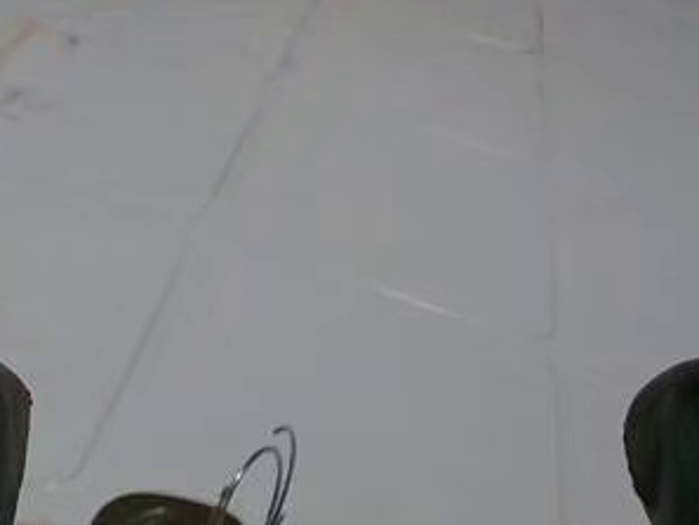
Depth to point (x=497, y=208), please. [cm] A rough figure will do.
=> 35cm
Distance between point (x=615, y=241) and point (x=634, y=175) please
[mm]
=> 54mm
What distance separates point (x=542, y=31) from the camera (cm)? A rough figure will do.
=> 50cm
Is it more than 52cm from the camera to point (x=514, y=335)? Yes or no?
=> No
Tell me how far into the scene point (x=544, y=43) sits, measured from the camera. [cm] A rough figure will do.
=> 49cm
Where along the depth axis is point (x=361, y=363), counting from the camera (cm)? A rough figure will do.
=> 26cm
